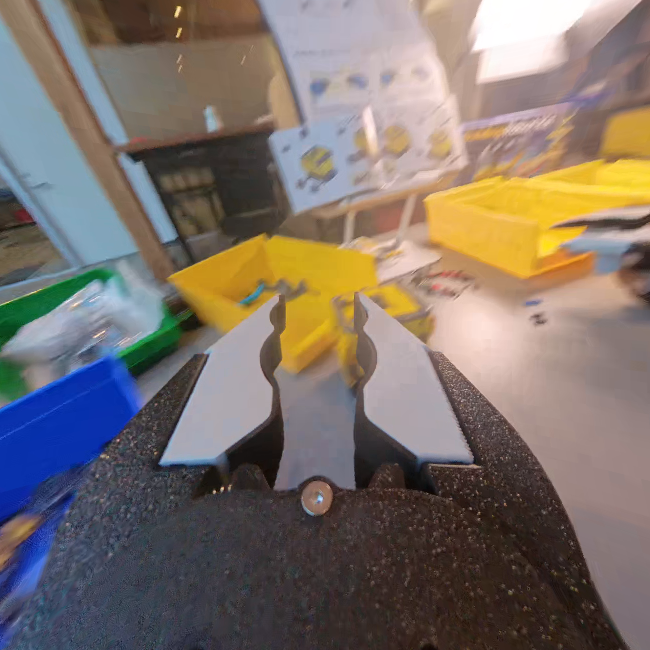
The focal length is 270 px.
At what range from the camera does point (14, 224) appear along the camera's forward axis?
352.4 cm

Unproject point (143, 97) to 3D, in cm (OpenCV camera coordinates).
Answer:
(-191.5, -240.5, 288.1)

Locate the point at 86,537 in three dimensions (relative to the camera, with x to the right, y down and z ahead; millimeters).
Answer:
(-43, 39, 50)

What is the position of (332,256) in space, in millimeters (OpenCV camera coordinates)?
(13, -121, 481)

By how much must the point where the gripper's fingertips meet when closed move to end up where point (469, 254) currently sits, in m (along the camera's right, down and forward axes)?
(0.312, -0.138, 0.436)

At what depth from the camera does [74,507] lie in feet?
0.177

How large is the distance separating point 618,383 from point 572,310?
14.2cm

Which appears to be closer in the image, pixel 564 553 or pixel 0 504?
pixel 564 553

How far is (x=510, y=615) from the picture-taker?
0.039m

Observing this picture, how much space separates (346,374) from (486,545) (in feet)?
0.823

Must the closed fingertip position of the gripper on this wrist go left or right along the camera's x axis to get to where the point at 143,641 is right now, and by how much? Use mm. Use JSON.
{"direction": "left", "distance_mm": 25}

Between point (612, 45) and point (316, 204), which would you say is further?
point (612, 45)

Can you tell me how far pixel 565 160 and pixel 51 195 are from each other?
167.21 inches

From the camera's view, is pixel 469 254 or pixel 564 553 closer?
pixel 564 553

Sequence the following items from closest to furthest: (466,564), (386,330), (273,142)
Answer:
(466,564) → (386,330) → (273,142)

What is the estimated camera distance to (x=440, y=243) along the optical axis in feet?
2.176

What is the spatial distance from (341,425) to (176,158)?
1.849 m

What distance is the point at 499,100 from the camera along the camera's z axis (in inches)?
25.87

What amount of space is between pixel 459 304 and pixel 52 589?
1.636 ft

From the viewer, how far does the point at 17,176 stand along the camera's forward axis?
107.37 inches

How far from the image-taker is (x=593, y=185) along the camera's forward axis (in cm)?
67.5

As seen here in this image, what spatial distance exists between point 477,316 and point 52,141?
4094mm

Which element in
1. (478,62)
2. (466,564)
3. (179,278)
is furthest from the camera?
(478,62)

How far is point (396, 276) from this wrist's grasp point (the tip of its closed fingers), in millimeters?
444

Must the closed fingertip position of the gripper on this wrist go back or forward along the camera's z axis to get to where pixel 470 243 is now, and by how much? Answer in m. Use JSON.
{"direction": "forward", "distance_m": 0.418}

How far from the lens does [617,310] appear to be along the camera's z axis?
1.277 ft

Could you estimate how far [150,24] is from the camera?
2.886 m
